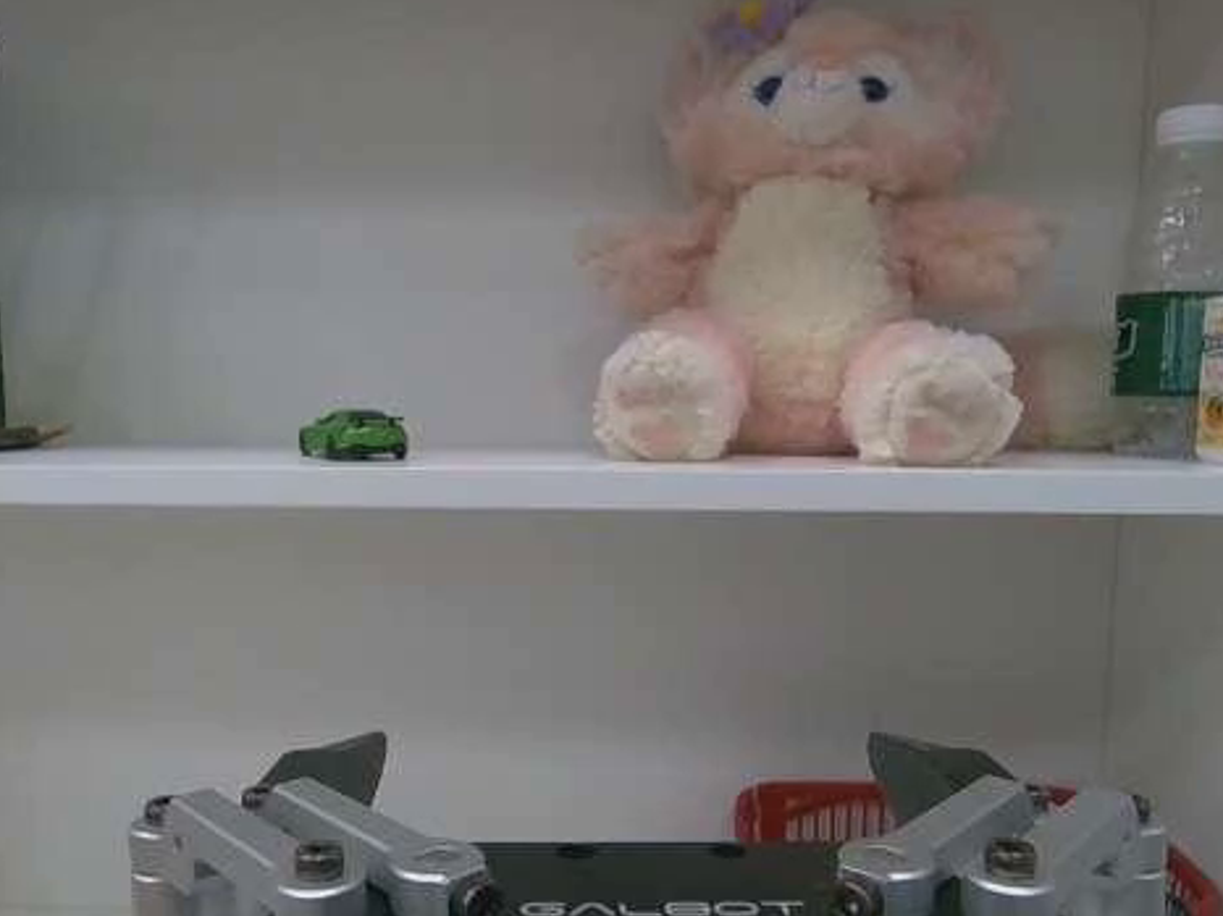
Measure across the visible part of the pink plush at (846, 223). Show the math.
Physical size ≈ 20.7 cm
Edge pixels: (650, 220), (1043, 227)
Size in the image = √((1043 − 650)² + (227 − 220)²) = 393 px
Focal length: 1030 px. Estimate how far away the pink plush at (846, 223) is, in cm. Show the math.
Depth = focal length × physical size ÷ size in the image = 1030 × 20.7 ÷ 393 = 54.3 cm
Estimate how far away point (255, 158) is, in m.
0.682
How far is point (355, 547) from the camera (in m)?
0.712
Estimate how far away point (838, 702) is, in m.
0.704
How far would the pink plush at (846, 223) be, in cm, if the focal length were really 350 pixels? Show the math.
Depth = focal length × physical size ÷ size in the image = 350 × 20.7 ÷ 393 = 18.4 cm
